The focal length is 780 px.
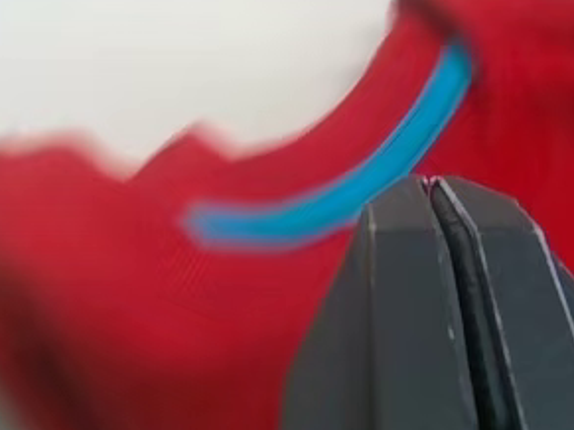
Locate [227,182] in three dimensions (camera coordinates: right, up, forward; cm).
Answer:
(-1.2, 0.7, 15.9)

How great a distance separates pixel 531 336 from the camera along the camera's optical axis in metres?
0.065

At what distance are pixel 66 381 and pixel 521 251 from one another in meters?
0.074

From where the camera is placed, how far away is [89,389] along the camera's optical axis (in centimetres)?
11.5

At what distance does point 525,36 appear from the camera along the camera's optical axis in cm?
19.5

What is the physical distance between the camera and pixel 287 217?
0.151 m

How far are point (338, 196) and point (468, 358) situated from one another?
0.304 feet

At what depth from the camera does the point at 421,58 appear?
0.645ft

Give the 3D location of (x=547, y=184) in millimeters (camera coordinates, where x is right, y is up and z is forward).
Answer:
(58, 7, 168)

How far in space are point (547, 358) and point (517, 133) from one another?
0.122m

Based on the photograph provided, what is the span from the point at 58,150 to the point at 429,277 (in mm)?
105

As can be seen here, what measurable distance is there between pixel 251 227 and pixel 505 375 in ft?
0.295

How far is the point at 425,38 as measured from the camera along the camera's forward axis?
7.90 inches

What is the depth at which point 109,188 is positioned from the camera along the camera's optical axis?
0.488 ft

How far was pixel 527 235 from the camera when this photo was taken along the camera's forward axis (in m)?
0.075

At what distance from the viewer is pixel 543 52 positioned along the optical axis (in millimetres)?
193

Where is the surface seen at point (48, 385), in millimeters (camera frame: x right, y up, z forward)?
(-35, -25, 121)
